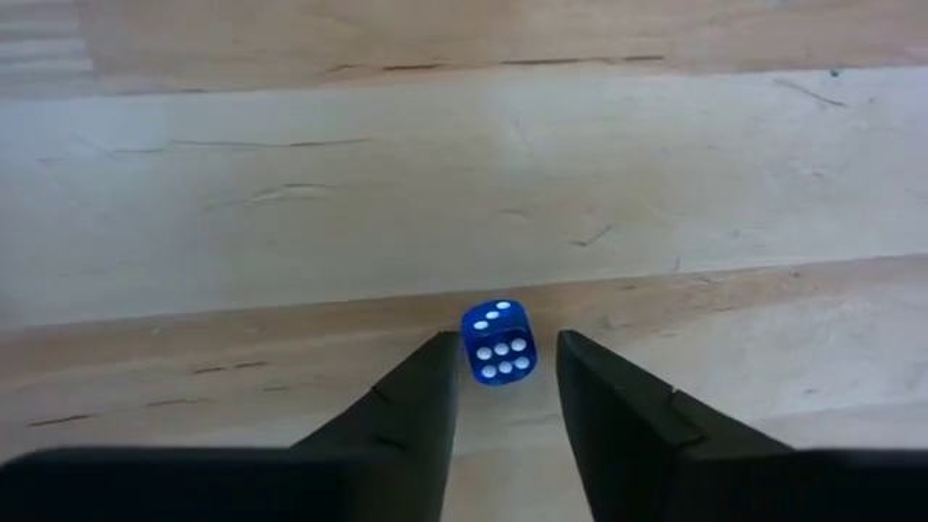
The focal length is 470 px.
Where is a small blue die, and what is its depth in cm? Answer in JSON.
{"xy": [495, 321], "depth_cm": 10.0}
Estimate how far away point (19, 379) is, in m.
0.10
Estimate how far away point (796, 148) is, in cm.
10.0
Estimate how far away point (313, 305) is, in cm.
10.4
